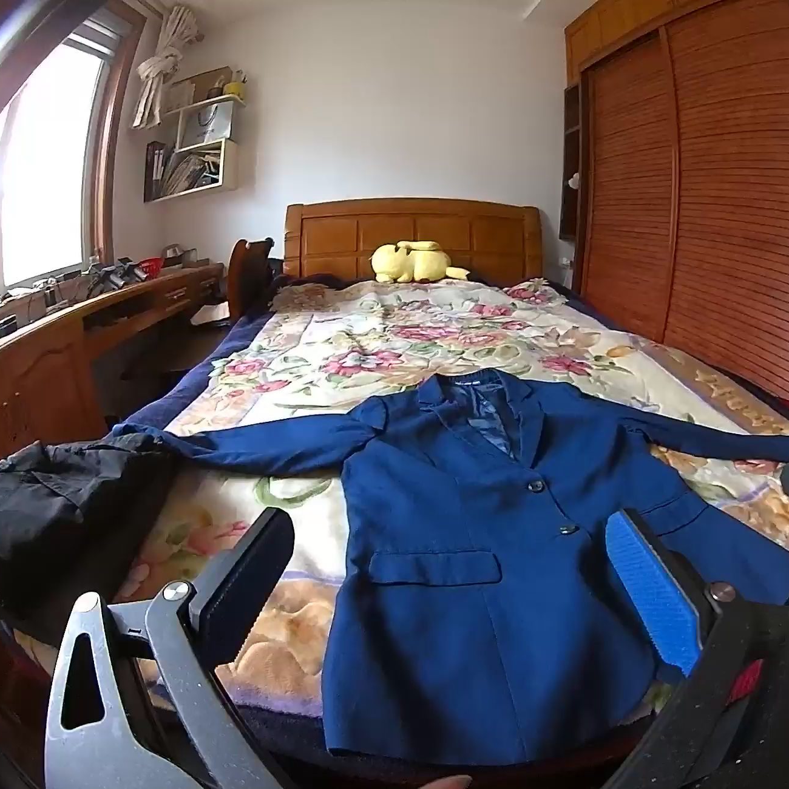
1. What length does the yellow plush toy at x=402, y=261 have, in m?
Maybe 0.369 m.
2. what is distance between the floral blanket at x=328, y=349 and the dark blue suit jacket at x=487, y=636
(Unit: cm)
It comes to 88.0 cm.
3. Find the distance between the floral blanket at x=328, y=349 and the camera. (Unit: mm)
985 mm, roughly.
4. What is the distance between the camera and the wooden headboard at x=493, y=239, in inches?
Maybe 74.8 in.
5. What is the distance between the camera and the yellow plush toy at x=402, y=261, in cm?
It's roughly 163.7 cm from the lens.
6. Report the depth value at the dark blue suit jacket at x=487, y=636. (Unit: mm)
It's roughly 263 mm from the lens.
